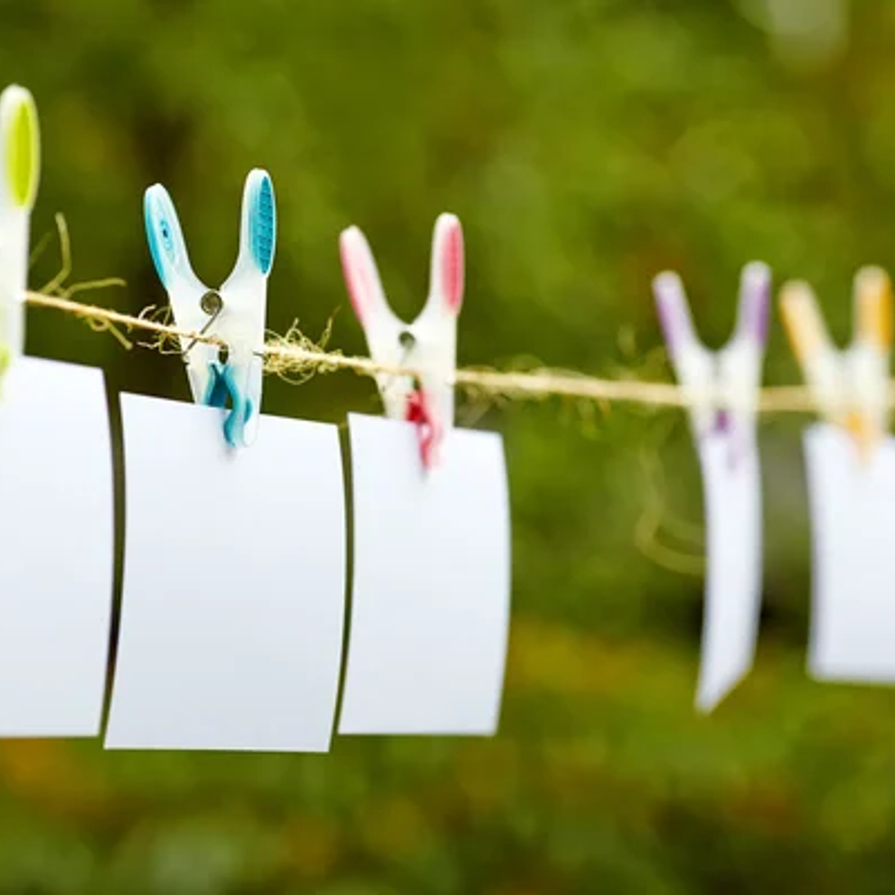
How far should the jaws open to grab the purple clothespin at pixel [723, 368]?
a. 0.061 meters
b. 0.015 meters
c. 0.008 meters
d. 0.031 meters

d

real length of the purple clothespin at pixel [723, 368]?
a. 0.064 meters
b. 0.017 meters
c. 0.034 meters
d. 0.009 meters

a

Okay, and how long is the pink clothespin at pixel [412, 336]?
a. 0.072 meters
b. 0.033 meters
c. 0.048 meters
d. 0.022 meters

a

